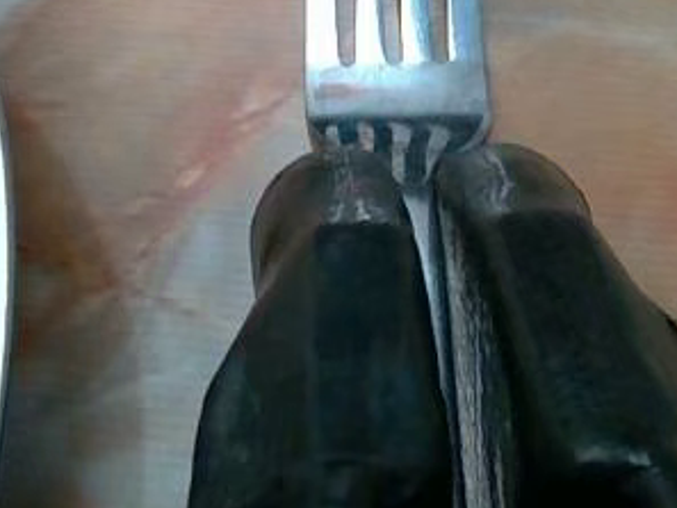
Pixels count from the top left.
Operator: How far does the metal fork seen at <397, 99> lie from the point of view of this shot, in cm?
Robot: about 12.0 cm
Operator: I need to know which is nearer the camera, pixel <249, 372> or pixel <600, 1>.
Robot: pixel <249, 372>
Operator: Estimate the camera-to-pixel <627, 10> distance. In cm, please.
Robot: about 12.3 cm
